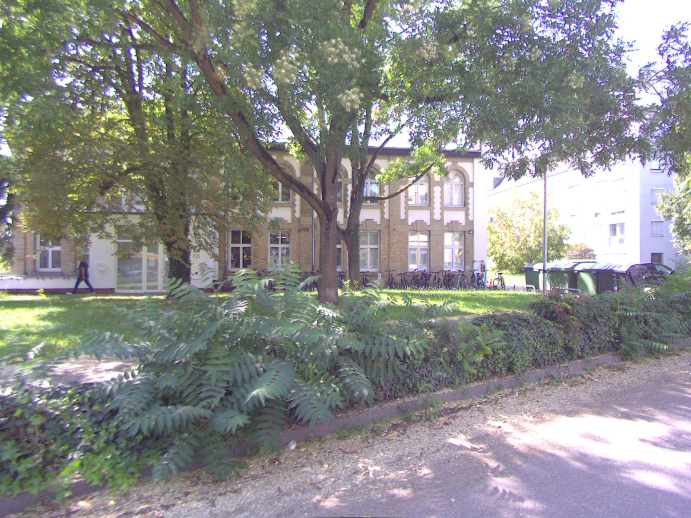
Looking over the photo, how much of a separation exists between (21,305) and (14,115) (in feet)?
34.5

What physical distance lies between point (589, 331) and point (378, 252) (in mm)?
18126

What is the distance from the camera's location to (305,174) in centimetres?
2359

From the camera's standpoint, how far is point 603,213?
4536cm

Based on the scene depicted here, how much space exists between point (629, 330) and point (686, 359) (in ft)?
2.99

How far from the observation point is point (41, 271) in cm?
2157

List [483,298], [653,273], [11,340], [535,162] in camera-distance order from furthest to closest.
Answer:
1. [483,298]
2. [535,162]
3. [653,273]
4. [11,340]

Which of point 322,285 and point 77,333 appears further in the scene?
point 322,285

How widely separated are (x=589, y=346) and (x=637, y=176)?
4461 centimetres

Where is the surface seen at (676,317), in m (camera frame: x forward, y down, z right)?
(7.48, 1.02, 5.98)

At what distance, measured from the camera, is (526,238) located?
4036 centimetres

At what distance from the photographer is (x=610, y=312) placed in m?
6.27

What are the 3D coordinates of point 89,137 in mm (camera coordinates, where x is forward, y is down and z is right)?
(9580, -2568, -5641)

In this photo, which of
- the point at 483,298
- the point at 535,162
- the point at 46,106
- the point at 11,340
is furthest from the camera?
the point at 483,298

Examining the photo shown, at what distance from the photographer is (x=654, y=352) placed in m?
6.53

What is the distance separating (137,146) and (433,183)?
16439 mm

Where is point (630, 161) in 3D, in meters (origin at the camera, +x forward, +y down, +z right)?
(9.19, -2.07, 6.29)

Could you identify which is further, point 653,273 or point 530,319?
point 653,273

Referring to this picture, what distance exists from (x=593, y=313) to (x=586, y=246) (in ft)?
142

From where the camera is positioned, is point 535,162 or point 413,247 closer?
point 535,162

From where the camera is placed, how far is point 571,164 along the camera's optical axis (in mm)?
8090

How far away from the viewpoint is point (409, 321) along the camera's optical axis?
4666 millimetres

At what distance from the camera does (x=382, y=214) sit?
24070mm
